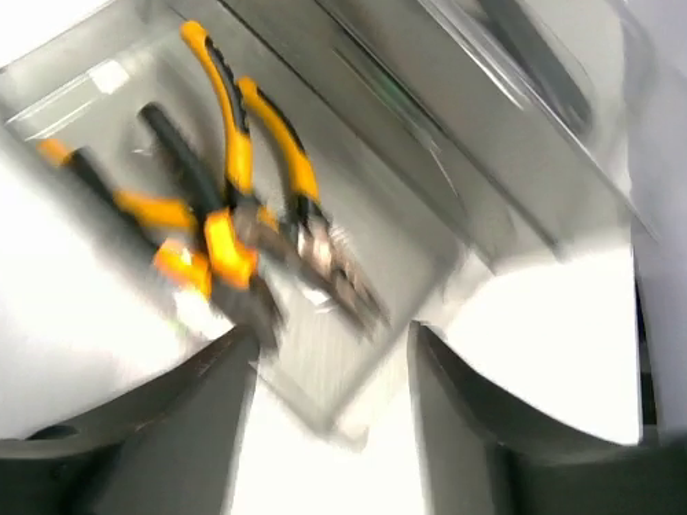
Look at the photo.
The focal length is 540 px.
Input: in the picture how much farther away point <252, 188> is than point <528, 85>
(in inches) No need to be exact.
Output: 4
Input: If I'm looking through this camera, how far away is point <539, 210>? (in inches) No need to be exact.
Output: 10
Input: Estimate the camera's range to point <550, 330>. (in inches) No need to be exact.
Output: 15
